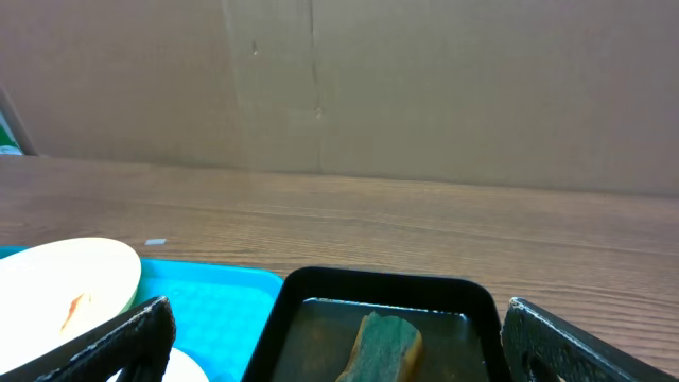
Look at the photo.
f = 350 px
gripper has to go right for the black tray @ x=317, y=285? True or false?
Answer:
False.
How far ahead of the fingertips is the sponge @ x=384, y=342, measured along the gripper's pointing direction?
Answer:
11.9 centimeters along the approach axis.
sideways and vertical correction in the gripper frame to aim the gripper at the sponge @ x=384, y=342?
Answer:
In the gripper frame, pointing the fingers straight at the sponge @ x=384, y=342 calls for a shift of 3.6 centimeters to the right and 14.4 centimeters down.
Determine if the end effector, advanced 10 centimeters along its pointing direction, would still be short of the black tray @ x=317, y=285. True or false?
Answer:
True.
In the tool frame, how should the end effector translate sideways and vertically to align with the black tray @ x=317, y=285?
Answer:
Move the gripper 2.0 centimeters to the left and 15.7 centimeters down.
